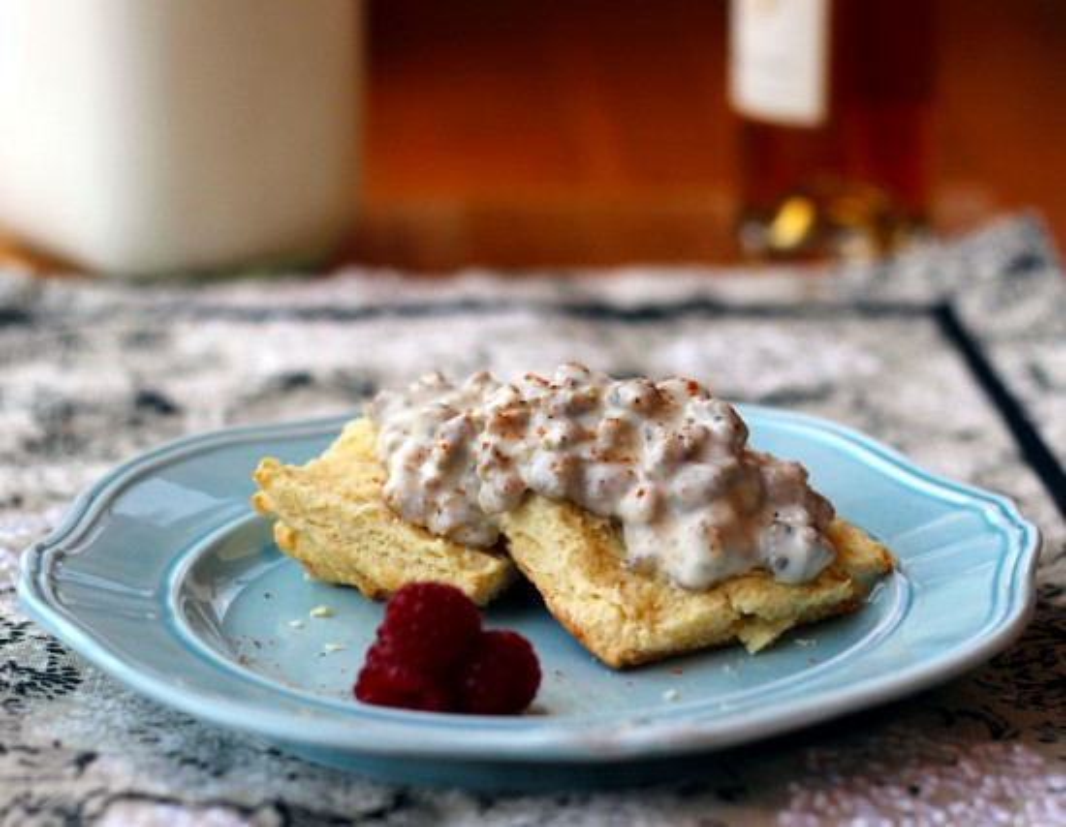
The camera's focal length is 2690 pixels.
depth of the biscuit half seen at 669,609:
586 millimetres
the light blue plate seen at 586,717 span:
218 millimetres
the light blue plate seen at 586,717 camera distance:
554 millimetres
